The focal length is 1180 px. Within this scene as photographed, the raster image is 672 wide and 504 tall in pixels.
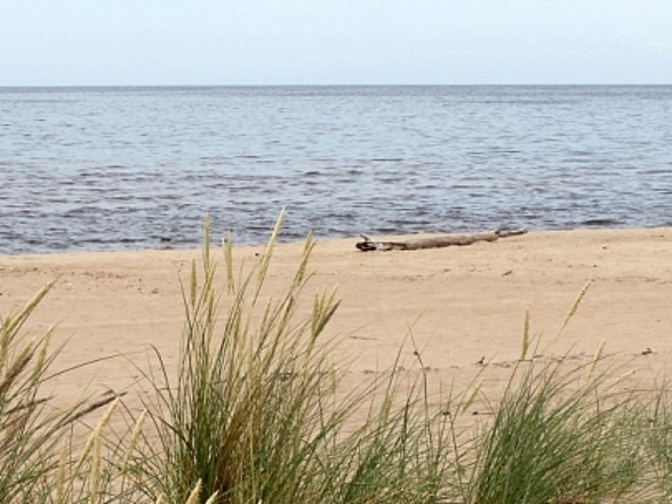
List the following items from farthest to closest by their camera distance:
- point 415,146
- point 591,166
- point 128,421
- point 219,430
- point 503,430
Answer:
point 415,146, point 591,166, point 128,421, point 503,430, point 219,430

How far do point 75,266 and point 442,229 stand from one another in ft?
28.2

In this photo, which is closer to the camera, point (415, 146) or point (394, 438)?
point (394, 438)

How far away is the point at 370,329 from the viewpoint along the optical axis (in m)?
11.5

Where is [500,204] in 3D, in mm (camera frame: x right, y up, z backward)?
(3628, 1039, -26266)

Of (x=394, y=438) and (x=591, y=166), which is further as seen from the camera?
(x=591, y=166)

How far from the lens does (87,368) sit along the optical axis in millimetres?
9407

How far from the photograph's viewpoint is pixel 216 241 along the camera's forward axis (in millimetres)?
20982

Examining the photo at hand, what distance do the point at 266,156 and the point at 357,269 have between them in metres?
24.6

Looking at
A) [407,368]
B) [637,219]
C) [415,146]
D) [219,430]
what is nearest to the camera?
[219,430]

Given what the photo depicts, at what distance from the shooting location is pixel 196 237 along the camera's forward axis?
2030 centimetres

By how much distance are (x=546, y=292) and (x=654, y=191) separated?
1689 centimetres

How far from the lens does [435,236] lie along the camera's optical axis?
19382 millimetres

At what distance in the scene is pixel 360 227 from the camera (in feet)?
73.0

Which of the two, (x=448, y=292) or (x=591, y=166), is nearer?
(x=448, y=292)

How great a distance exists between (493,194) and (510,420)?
2424 cm

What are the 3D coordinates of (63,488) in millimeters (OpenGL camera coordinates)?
(-579, -503, -2478)

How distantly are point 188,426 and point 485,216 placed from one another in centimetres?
2090

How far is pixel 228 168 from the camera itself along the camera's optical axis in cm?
3508

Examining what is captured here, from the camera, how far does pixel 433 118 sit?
78584mm

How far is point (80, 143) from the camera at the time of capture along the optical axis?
4646 centimetres

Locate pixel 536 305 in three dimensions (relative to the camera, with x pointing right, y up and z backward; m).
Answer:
(2.16, -0.58, -12.75)

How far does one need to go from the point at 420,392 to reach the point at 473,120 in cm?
6873
